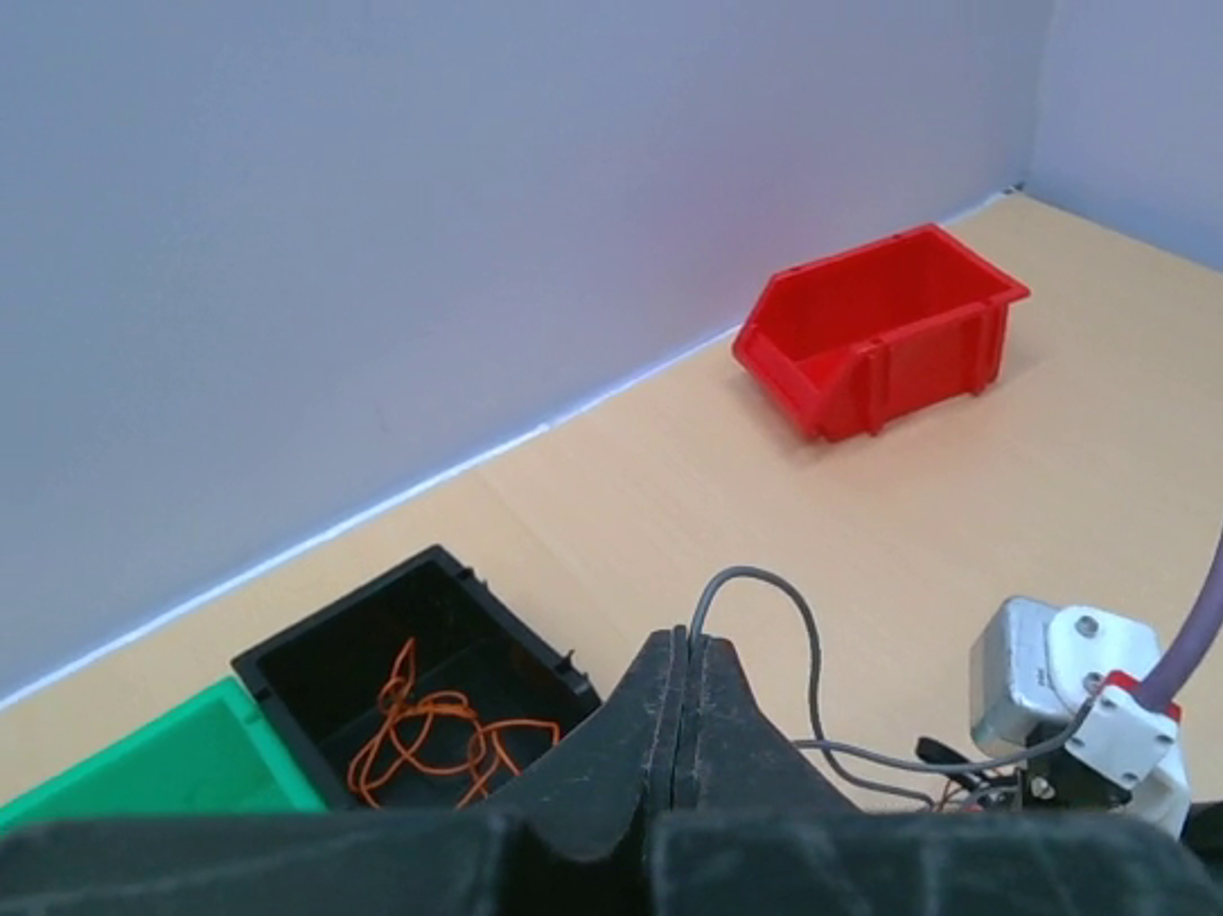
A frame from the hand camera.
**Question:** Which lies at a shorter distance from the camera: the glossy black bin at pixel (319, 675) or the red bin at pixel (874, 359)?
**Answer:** The glossy black bin.

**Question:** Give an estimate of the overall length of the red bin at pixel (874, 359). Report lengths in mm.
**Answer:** Around 199 mm.

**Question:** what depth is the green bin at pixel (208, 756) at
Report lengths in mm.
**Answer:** Around 435 mm.

